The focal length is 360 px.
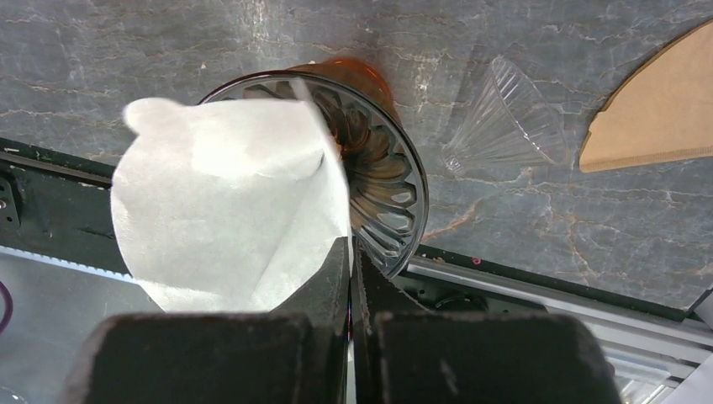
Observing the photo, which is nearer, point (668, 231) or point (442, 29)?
point (442, 29)

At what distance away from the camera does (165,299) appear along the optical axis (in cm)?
14.1

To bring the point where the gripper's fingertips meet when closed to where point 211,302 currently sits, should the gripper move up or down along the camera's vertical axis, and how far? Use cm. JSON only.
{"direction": "down", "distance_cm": 2.3}

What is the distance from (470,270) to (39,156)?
48.3cm

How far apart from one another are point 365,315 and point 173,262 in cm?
9.8

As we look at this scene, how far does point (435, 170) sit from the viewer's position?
35.1 cm

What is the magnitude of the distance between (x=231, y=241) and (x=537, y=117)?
0.953 ft

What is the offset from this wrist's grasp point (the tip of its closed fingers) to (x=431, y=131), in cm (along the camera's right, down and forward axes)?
(7.2, -8.3, 18.3)

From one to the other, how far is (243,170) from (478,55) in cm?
24.8

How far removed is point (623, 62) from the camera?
0.965 feet

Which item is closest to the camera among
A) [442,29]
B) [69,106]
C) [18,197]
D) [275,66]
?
[442,29]

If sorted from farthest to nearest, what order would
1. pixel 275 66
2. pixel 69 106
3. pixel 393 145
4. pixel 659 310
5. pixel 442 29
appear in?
1. pixel 659 310
2. pixel 69 106
3. pixel 275 66
4. pixel 442 29
5. pixel 393 145

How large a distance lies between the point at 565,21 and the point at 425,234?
8.81 inches

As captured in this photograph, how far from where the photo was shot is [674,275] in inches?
15.21

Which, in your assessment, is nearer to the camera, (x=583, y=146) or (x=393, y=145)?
(x=393, y=145)

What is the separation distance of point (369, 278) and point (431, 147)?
26.1 cm

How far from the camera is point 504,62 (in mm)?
300

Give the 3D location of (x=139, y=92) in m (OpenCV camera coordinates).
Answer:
(-0.201, -0.103, 0.335)

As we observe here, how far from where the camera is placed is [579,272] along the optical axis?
393 mm

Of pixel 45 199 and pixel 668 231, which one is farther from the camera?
pixel 45 199

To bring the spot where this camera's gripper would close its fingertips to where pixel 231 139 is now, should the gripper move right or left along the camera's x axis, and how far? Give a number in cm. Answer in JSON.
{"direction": "left", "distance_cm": 4.2}

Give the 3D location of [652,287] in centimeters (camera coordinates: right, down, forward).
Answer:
(32.8, 9.3, 39.5)

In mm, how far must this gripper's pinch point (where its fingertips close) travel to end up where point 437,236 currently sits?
253

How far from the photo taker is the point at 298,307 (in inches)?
3.16

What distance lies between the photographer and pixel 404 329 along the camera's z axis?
33mm

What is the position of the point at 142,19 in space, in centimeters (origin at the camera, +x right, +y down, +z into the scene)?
(-18.1, -15.6, 30.5)

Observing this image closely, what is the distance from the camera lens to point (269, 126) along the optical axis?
0.414 feet
